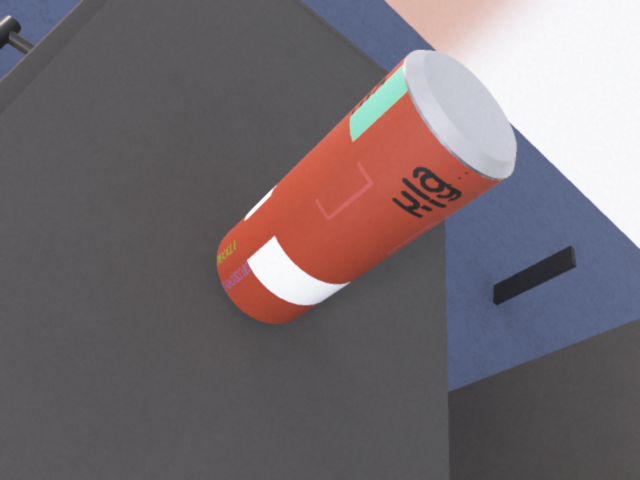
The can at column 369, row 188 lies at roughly 180 mm from the camera.
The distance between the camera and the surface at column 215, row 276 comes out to 248 mm.
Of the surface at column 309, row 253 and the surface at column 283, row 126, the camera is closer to the surface at column 309, row 253.
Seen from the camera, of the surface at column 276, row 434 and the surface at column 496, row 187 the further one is the surface at column 496, row 187.
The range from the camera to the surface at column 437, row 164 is 165 mm.
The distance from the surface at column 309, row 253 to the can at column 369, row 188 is 40 mm.
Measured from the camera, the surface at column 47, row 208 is 214 mm away.
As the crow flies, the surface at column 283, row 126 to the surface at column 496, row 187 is 4026 mm.
